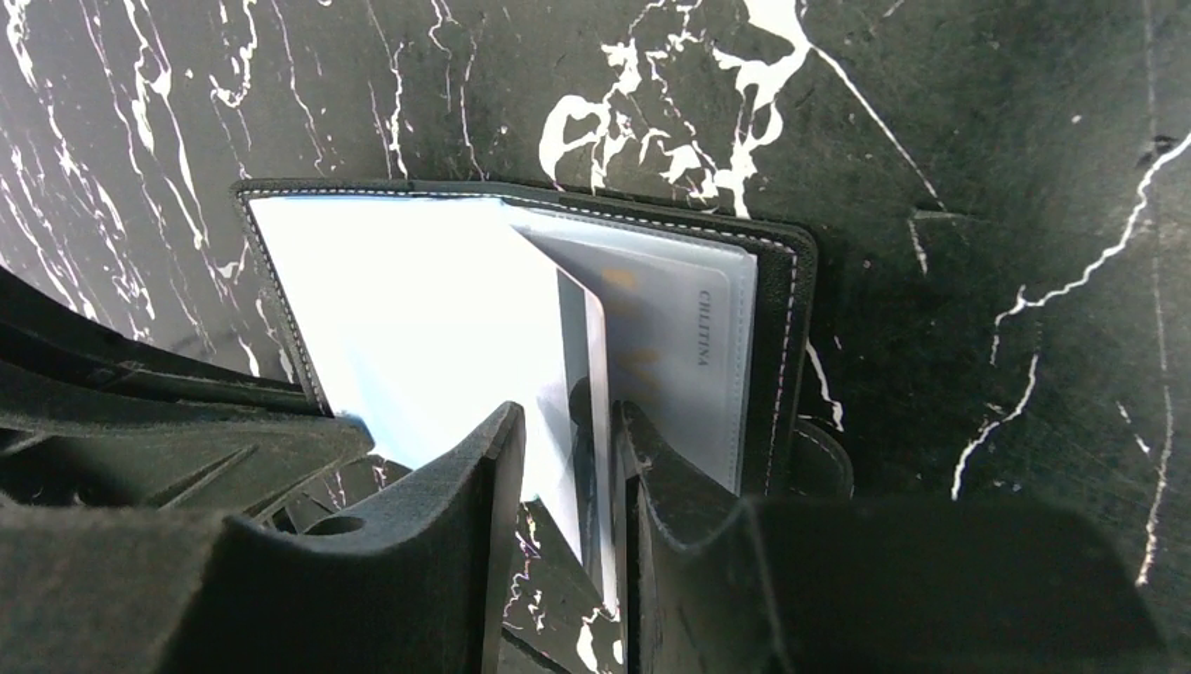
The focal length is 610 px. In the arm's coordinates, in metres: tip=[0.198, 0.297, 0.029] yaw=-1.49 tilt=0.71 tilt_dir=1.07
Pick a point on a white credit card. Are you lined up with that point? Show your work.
White credit card: pixel (590, 368)
Going straight down, the gripper lands at: (578, 404)
Offset right in the image ≈ 0.003 m
Offset up in the image ≈ 0.011 m
Image right, in the arm's axes = (cos(yaw), sin(yaw)) = (cos(-1.49), sin(-1.49)) = (0.081, -0.997)
Image up, in the arm's axes = (-sin(yaw), cos(yaw)) = (0.997, 0.081)
Move = offset right × image right + offset up × image up = 0.003 × (0.081, -0.997) + 0.011 × (0.997, 0.081) = (0.011, -0.002) m
New position = tip + move = (0.198, 0.297) + (0.011, -0.002) = (0.209, 0.295) m
Length of the move = √(0.011² + (-0.002)²) = 0.011 m
Lined up (within 0.02 m)? 0.011 < 0.02, so yes
